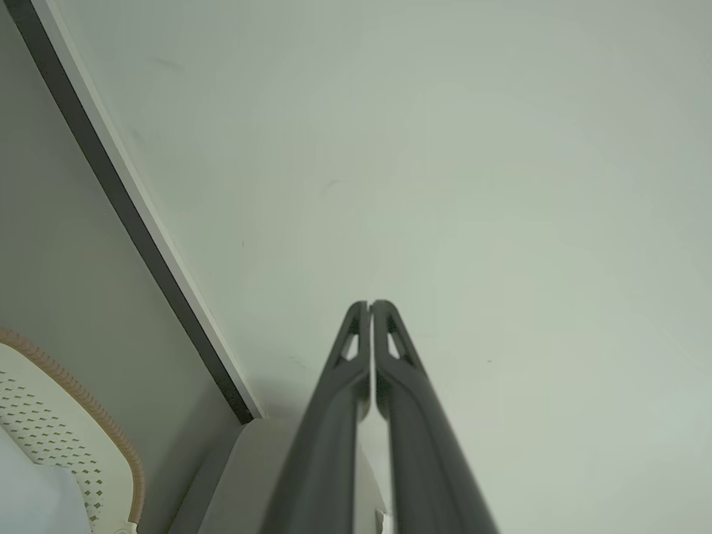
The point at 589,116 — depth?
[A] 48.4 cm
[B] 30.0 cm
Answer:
[A]
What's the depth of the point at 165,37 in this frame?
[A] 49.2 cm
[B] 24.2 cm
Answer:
[A]
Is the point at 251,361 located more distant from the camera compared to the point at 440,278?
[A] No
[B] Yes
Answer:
[B]
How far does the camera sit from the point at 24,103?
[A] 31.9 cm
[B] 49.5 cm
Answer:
[B]
